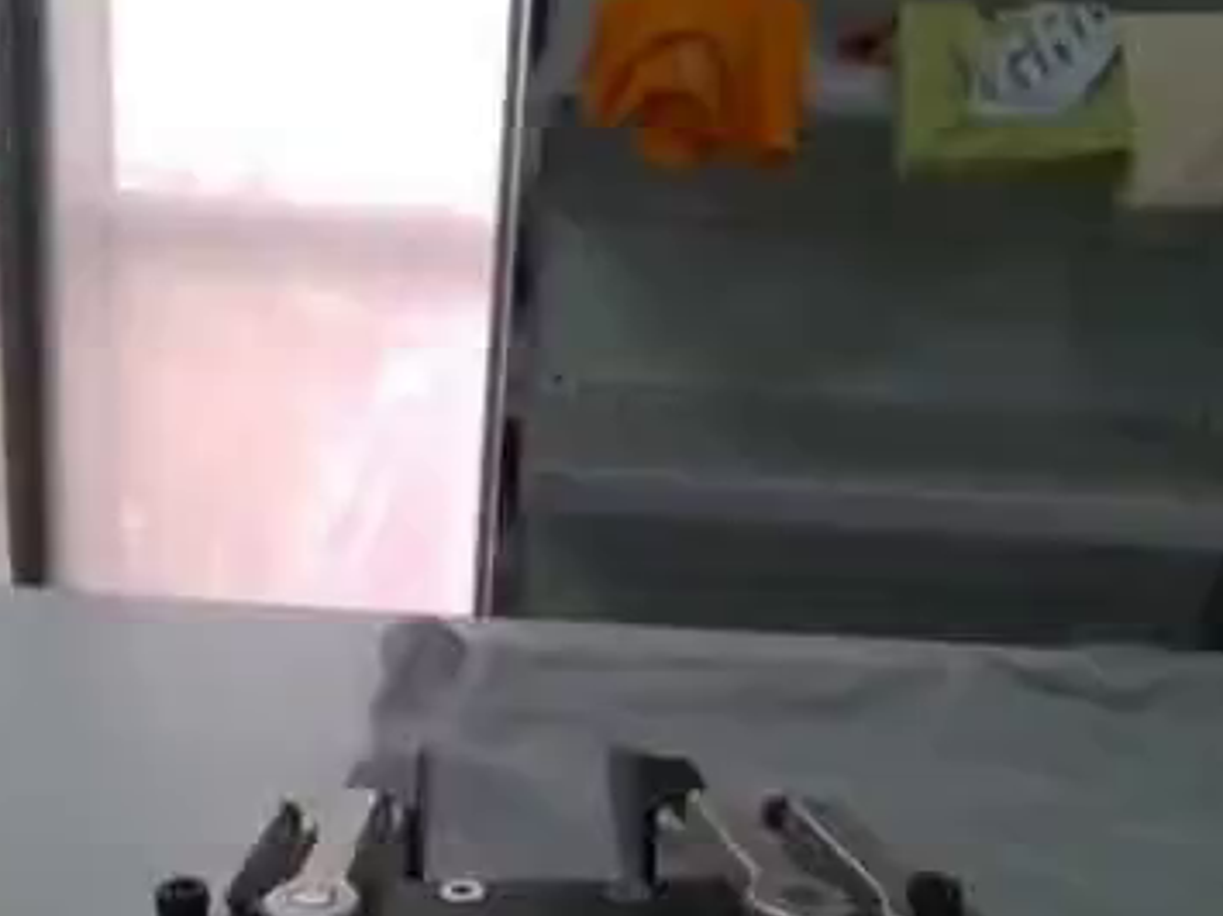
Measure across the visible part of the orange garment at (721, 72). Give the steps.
Physical size ≈ 17.8 cm
Edges: (587, 72), (804, 72)
Size in pixels = 804 - 587 = 217 px
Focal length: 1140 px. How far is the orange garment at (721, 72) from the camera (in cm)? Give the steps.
Depth = focal length × physical size / size in pixels = 1140 × 17.8 / 217 = 93.5 cm
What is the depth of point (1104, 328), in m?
1.353
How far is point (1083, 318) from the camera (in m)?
1.351
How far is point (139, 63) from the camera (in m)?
1.560
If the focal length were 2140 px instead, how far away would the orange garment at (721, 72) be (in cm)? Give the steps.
Depth = focal length × physical size / size in pixels = 2140 × 17.8 / 217 = 175.5 cm
